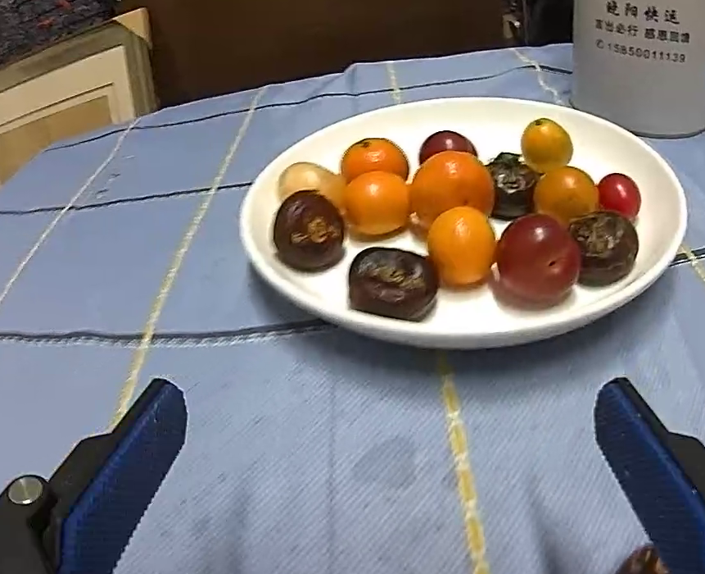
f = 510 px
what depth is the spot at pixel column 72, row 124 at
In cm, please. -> 104 cm
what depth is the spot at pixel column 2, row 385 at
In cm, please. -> 25 cm
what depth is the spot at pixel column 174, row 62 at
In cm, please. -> 103 cm
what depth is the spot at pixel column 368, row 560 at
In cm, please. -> 16 cm
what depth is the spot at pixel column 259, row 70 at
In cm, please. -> 106 cm
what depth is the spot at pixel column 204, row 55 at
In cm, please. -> 103 cm
